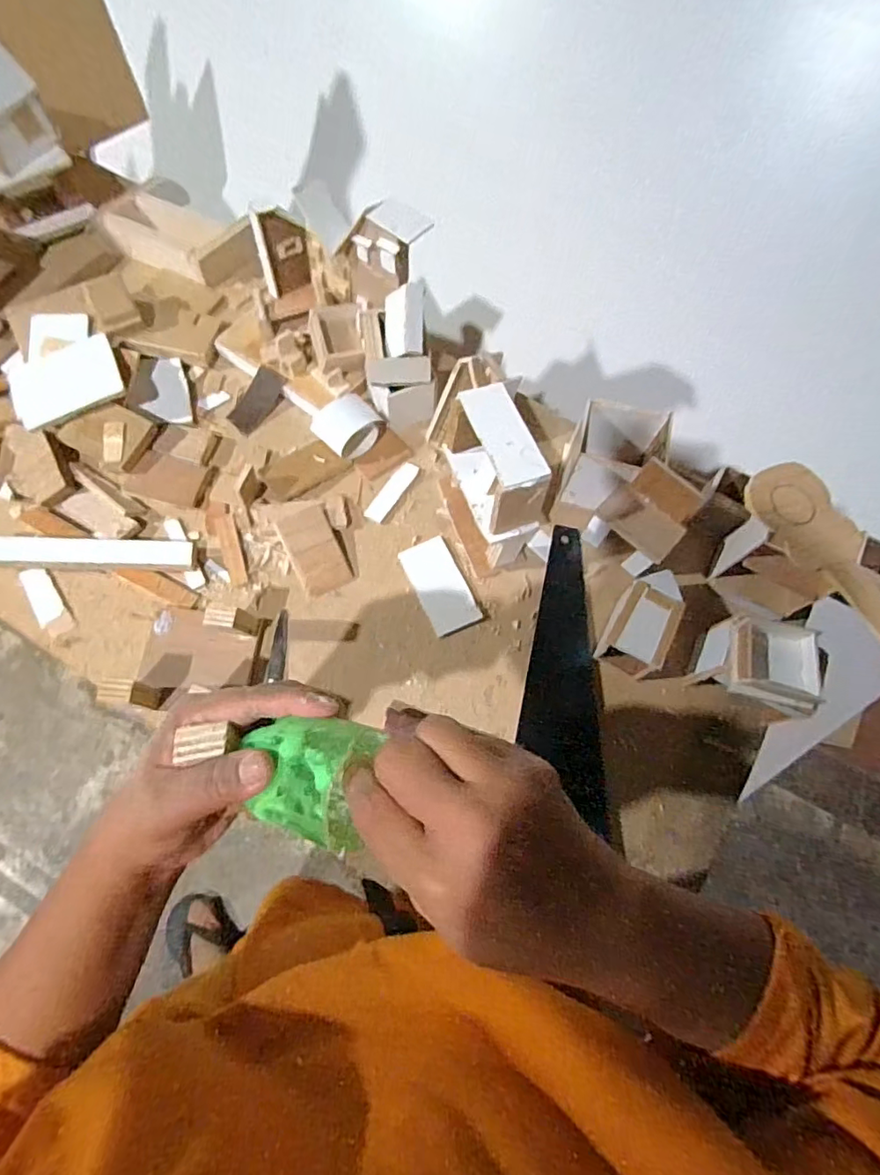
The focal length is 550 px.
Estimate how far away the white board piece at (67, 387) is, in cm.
58.8
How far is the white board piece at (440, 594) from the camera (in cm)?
57.6
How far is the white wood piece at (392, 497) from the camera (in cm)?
61.8
